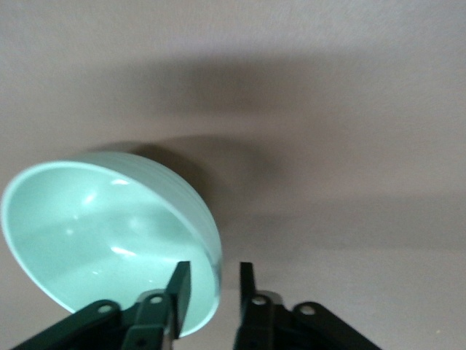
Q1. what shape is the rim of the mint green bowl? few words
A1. round, smooth-edged

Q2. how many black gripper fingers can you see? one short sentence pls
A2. There are two black gripper fingers.

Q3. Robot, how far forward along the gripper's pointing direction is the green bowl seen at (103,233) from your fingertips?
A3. approximately 45 mm

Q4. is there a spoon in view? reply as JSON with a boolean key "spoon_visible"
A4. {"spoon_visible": false}

